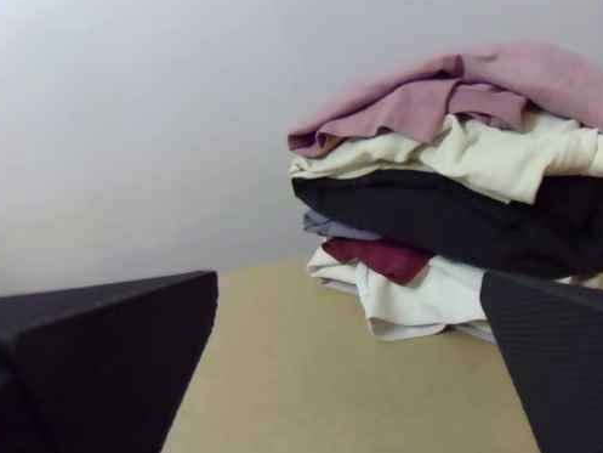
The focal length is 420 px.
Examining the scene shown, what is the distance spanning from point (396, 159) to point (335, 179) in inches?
3.71

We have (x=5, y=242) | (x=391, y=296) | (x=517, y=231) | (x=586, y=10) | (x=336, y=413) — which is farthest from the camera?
(x=5, y=242)

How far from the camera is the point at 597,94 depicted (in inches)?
8.93

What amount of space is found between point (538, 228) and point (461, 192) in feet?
0.22

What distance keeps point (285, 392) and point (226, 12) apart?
1.740 feet

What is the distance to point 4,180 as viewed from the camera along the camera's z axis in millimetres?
694

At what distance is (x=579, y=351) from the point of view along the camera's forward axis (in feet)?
0.19

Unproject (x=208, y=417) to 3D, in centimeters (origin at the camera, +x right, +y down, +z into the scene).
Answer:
(-7.8, 15.3, 30.4)

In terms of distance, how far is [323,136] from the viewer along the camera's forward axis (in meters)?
0.39

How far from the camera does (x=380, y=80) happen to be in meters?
0.33

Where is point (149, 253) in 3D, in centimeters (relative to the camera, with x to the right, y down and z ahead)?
(-26.9, 5.2, 70.6)

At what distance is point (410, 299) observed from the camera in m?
0.34

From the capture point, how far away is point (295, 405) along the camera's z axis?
0.29 metres

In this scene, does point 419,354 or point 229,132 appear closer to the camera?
point 419,354

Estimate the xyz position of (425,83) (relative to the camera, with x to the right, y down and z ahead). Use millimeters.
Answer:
(91, -106, 288)

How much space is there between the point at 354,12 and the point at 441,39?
138 millimetres

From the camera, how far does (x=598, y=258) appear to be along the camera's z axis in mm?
203

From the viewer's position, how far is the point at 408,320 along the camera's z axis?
334 mm

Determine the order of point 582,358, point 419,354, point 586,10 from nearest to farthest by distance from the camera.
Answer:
1. point 582,358
2. point 419,354
3. point 586,10

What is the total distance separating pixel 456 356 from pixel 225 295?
0.32 meters

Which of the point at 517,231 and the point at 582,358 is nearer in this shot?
the point at 582,358

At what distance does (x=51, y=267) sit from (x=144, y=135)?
14.31 inches

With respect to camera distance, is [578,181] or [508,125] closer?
[578,181]
